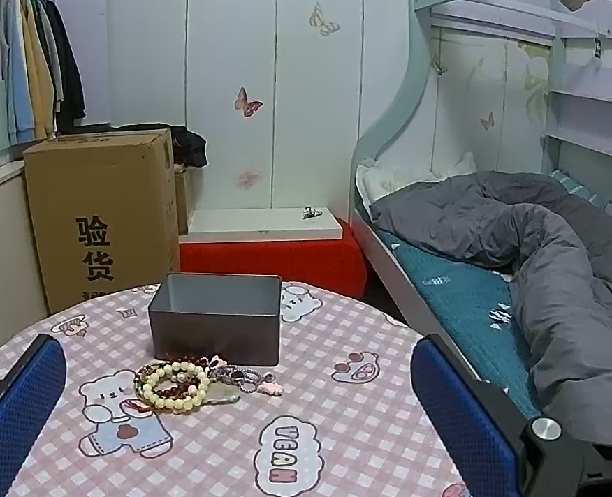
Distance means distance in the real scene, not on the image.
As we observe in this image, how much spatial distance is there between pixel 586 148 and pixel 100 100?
2346 millimetres

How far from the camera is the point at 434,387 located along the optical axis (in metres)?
0.103

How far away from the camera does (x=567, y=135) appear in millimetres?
1904

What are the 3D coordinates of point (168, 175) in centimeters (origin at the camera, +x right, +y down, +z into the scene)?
(-46.0, -24.4, 138.3)

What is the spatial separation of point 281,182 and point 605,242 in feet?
4.633

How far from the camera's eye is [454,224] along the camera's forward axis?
1.492 metres

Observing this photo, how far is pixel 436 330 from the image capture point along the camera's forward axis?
1.145 metres

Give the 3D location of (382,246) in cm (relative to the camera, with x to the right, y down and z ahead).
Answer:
(29.3, -0.7, 163.5)

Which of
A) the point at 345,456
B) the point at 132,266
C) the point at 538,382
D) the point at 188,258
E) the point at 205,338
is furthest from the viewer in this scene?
the point at 188,258

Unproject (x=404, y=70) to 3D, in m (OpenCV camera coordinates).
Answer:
(0.487, -0.819, 1.872)

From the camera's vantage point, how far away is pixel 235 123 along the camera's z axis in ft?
6.086

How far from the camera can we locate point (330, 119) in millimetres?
1915

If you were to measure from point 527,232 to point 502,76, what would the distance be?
1.160 meters

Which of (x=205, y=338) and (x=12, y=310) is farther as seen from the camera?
(x=12, y=310)

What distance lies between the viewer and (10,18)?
1046 mm

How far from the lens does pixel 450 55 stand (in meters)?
1.869

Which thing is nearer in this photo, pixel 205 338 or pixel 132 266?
pixel 205 338

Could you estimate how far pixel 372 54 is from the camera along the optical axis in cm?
182.3

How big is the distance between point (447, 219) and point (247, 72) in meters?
1.046

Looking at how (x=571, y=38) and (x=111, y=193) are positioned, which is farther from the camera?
(x=571, y=38)

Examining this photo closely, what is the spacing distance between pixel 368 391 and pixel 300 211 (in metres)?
1.580

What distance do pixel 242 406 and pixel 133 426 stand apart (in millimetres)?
109

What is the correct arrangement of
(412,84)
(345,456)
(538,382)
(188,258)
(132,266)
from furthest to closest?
(412,84)
(188,258)
(132,266)
(538,382)
(345,456)
